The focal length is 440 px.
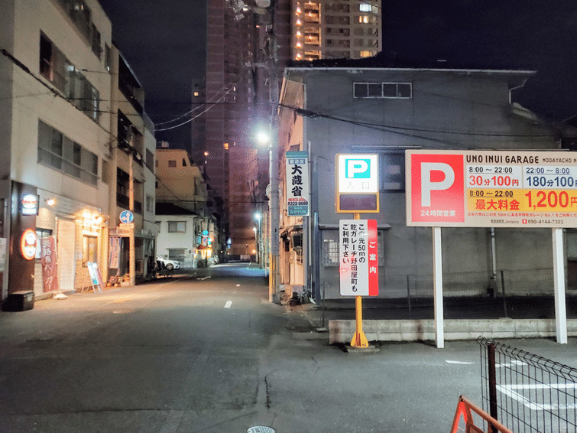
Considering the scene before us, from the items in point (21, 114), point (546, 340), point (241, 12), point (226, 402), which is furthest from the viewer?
point (241, 12)

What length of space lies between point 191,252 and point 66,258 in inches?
1382

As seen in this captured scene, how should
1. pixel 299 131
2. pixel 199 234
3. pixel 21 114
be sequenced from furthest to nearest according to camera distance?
pixel 199 234 → pixel 299 131 → pixel 21 114

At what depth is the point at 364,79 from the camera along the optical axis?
62.3ft

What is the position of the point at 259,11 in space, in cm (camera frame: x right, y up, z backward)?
(-100, 702, -1511)

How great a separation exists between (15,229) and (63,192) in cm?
478

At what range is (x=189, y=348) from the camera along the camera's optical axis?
9.41 meters

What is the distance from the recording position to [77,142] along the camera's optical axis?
22057mm

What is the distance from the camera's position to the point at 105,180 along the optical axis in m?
27.3

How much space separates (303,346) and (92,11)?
23.3 metres

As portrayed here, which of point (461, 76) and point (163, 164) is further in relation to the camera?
point (163, 164)

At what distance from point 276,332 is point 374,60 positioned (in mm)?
13847

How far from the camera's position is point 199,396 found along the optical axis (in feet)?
21.2

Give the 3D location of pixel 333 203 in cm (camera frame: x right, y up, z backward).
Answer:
(187, 55, -1816)

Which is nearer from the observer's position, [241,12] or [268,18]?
[268,18]

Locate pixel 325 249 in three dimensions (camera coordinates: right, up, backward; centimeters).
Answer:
(153, -136, -1789)

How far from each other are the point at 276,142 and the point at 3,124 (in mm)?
10149

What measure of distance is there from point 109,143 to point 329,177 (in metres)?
15.5

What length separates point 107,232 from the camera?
2694 cm

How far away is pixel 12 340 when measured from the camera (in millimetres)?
10308

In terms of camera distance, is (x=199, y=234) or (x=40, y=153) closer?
(x=40, y=153)

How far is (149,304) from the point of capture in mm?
16306

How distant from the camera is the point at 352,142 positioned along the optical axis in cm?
1866
